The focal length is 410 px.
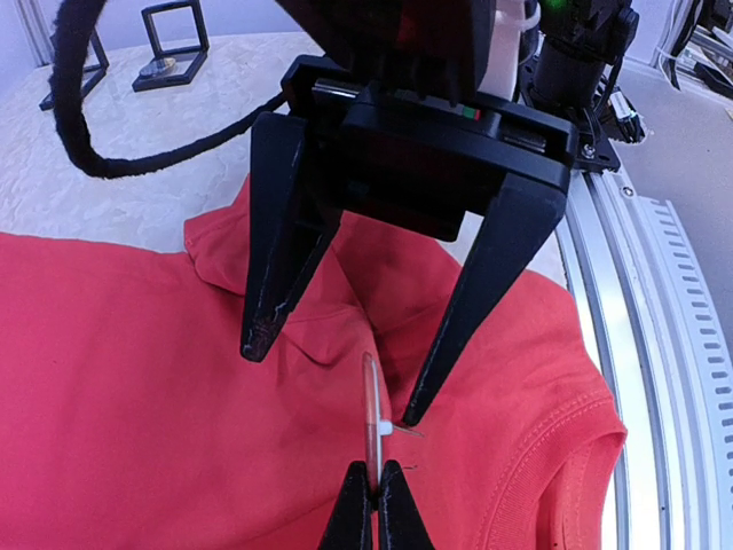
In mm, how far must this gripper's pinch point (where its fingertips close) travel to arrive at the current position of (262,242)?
72

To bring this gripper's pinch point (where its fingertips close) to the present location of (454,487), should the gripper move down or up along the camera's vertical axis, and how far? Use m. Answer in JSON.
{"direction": "down", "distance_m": 0.042}

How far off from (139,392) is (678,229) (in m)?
0.39

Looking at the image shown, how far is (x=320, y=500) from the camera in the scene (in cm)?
15.7

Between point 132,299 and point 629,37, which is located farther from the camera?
point 629,37

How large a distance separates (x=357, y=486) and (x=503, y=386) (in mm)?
126

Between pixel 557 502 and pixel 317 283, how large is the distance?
0.16 metres

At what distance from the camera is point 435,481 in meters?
0.16

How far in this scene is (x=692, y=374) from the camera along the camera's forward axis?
19.0 cm

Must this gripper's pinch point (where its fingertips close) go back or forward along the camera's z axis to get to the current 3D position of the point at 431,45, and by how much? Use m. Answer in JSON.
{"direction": "back", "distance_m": 0.032}

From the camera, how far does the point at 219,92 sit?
13.58 inches

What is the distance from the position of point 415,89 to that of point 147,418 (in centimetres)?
18.8

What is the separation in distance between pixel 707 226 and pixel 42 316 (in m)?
0.51

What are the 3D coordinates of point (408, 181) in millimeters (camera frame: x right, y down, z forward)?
(14, -31, 132)

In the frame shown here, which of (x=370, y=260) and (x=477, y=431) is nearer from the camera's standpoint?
(x=477, y=431)

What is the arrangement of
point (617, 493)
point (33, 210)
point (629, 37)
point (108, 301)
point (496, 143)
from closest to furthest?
point (496, 143), point (617, 493), point (108, 301), point (629, 37), point (33, 210)

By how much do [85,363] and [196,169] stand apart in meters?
0.16

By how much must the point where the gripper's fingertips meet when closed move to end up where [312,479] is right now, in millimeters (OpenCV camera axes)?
(-26, 39, 68)

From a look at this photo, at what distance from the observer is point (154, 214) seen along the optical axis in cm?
25.3

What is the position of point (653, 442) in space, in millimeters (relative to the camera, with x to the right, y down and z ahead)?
(157, 91, 170)

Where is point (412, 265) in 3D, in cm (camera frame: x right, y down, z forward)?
(2.5, -0.6, 22.3)

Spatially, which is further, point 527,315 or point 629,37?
point 629,37

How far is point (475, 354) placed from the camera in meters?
0.19

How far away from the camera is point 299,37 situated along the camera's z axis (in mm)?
418

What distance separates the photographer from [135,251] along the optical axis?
0.23 m

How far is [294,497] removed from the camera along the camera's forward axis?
0.16 meters

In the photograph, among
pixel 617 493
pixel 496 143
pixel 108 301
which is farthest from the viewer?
pixel 108 301
